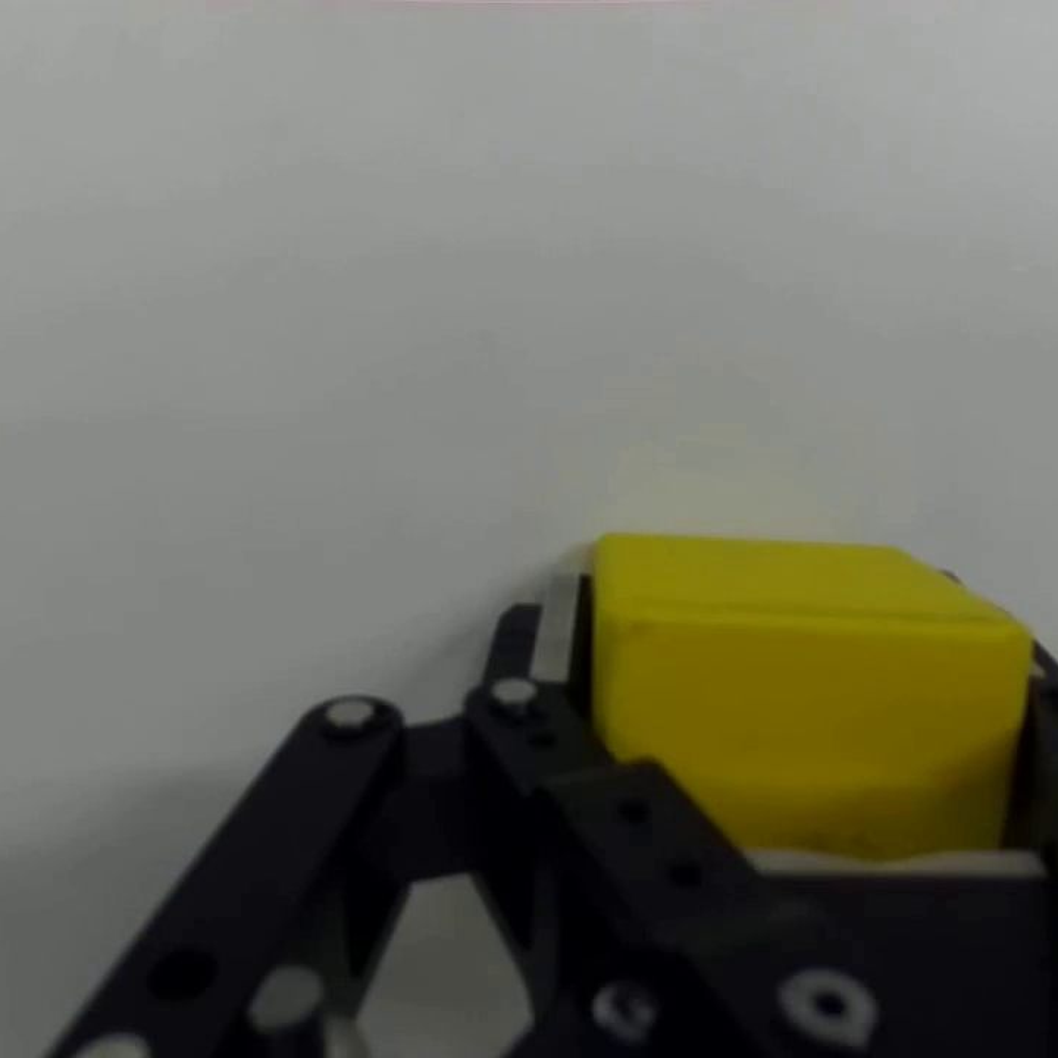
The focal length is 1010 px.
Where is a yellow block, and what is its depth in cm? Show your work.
Position in the image: (811, 719)
Endpoints: (592, 684), (1025, 714)
Size in the image = √((1025 − 592)² + (714 − 684)²) = 434 px
True size ≈ 5.3 cm
Distance = focal length × true size / size in the image = 1010 × 5.3 / 434 = 12.3 cm
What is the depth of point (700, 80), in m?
0.16
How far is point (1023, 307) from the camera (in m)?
0.17
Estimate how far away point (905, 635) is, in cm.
12.2
